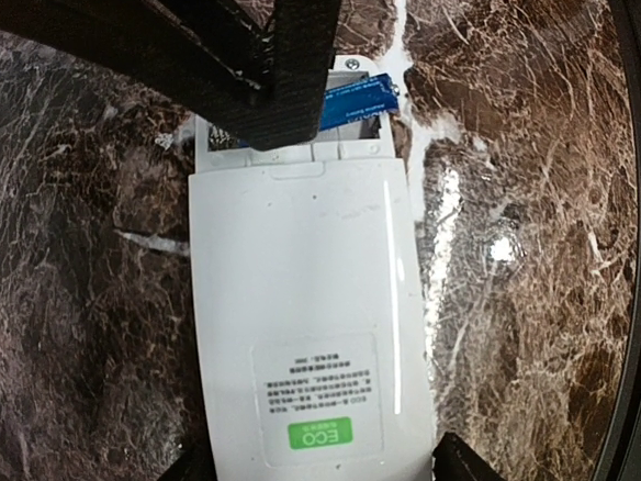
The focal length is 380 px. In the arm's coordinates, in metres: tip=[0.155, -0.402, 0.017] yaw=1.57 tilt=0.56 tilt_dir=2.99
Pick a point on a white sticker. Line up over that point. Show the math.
White sticker: pixel (317, 387)
Going straight down, the gripper lands at: (327, 456)
Offset right in the image ≈ -0.003 m
Offset up in the image ≈ 0.024 m
Image right, in the arm's axes = (cos(yaw), sin(yaw)) = (cos(1.57), sin(1.57)) = (0.001, 1.000)
Image up, in the arm's axes = (-sin(yaw), cos(yaw)) = (-1.000, 0.001)
Move = offset right · image right + offset up · image up = -0.003 · (0.001, 1.000) + 0.024 · (-1.000, 0.001) = (-0.024, -0.003) m
Goal = tip + move = (0.155, -0.402) + (-0.024, -0.003) = (0.131, -0.405) m
Length of the move = √((-0.024)² + (-0.003)²) = 0.024 m
Lined up before moving (within 0.02 m)? 0.024 ≥ 0.02, so no
